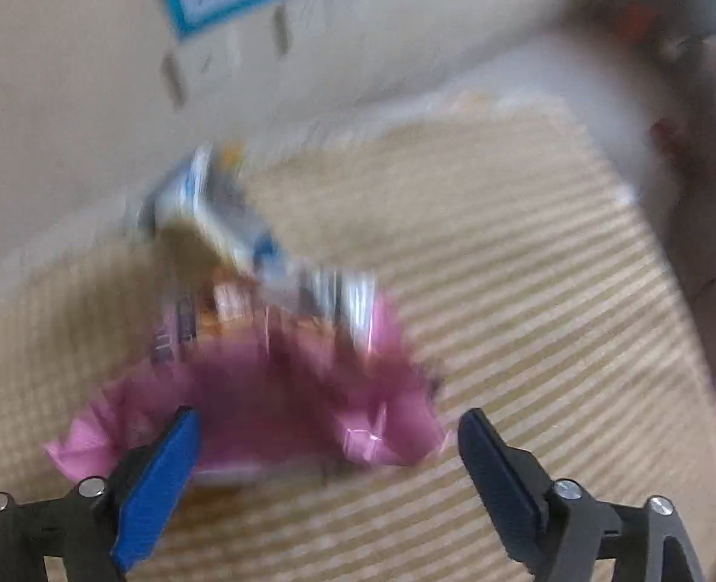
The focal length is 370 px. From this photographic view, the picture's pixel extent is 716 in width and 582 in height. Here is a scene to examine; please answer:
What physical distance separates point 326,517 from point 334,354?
7.7 centimetres

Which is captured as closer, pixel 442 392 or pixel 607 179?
pixel 442 392

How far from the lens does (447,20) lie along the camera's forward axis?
68.5 cm

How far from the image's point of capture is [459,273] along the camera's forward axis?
0.17 m

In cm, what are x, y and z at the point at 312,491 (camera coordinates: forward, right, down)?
(13.4, -1.7, 8.1)

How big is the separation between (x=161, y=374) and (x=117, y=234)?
0.372 ft

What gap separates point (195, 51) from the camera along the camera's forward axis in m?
0.37

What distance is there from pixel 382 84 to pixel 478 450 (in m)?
0.80

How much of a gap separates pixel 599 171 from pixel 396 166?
5.87 inches

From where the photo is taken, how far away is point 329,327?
11.3 cm

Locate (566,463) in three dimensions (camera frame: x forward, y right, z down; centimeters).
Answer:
(14.1, 10.0, 7.9)

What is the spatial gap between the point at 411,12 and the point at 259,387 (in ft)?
2.57

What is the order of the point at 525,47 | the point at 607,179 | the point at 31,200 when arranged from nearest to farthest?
the point at 607,179 → the point at 31,200 → the point at 525,47

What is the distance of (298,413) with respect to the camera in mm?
103

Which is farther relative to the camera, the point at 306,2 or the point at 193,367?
the point at 306,2

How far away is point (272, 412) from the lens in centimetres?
10.4

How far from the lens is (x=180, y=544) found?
11.9 cm

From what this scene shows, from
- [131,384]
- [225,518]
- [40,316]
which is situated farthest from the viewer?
[40,316]

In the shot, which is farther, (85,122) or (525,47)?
(525,47)

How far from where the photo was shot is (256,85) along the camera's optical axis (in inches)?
19.54

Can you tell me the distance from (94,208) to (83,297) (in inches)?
2.35

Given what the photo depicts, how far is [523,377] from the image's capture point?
0.16 m

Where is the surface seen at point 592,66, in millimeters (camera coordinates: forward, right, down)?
(1074, 966, -921)
